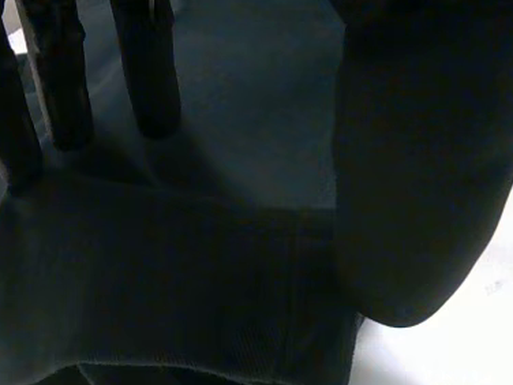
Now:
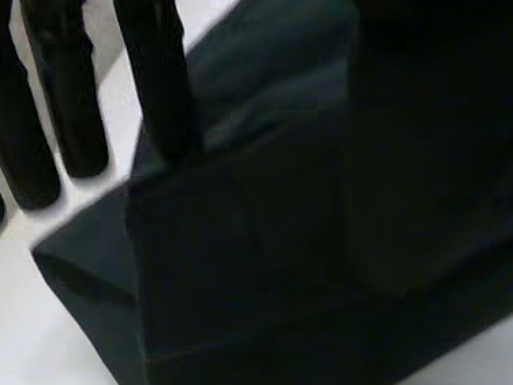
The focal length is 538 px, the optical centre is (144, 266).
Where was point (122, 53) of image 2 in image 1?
out of view
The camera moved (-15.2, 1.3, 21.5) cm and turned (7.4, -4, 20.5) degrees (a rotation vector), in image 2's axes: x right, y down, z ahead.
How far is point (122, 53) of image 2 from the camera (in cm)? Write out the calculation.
Same point in image 1: out of view, so can't triangulate
Depth by eye ~ 63.4 cm
